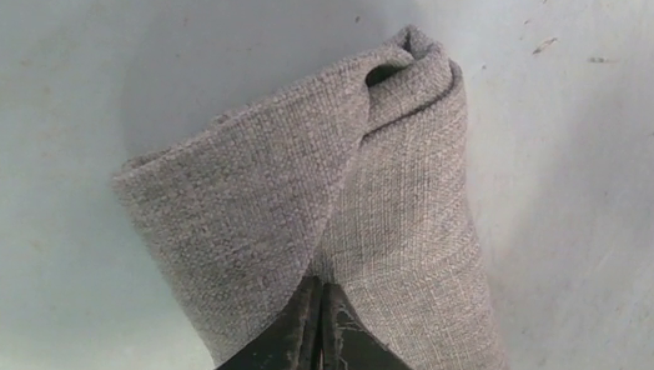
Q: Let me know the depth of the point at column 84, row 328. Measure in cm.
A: The camera is 12.6 cm from the point at column 84, row 328.
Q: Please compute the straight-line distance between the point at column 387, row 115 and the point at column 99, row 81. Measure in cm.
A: Best guess: 6.7 cm.
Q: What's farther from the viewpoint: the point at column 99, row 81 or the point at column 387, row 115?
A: The point at column 387, row 115 is the more distant one.
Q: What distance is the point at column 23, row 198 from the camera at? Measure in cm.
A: Roughly 11.2 cm.
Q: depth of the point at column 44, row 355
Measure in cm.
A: It's roughly 12.3 cm from the lens.
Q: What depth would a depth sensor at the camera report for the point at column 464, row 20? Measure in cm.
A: Approximately 16.0 cm.
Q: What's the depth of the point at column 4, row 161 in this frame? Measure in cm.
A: About 10.8 cm.
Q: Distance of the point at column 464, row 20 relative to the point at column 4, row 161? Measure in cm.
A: Estimated: 12.5 cm.
